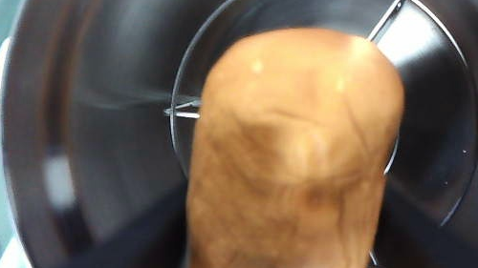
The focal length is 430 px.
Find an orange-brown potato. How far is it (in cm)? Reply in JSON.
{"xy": [297, 126], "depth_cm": 8.3}
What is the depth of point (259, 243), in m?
0.08
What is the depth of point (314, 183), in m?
0.08
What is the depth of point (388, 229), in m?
0.10
